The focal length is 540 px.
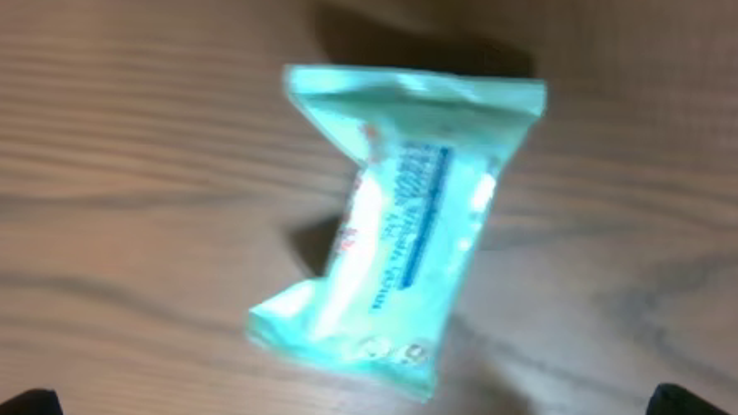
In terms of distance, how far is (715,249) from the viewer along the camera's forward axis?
21.5 centimetres

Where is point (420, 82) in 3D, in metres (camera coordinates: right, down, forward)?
(0.016, -0.039, 0.174)

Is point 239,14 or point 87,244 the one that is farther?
point 87,244

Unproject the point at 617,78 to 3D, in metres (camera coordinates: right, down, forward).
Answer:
(0.088, -0.046, 0.203)

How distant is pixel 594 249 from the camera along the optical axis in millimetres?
219

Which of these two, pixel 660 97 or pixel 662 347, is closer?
pixel 660 97

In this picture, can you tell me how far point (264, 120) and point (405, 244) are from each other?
3.29 inches

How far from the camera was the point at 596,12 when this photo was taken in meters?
0.198

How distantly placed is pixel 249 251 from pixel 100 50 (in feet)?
0.344

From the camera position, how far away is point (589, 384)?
0.765ft

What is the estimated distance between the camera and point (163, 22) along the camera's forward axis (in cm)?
21.2

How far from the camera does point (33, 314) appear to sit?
25.3cm

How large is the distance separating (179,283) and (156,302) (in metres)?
0.017

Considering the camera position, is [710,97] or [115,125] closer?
[710,97]

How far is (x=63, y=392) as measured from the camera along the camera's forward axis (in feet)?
0.866

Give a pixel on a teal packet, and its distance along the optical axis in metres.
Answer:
(402, 248), 0.176 metres

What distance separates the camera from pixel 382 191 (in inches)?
6.75

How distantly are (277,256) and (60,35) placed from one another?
0.131m
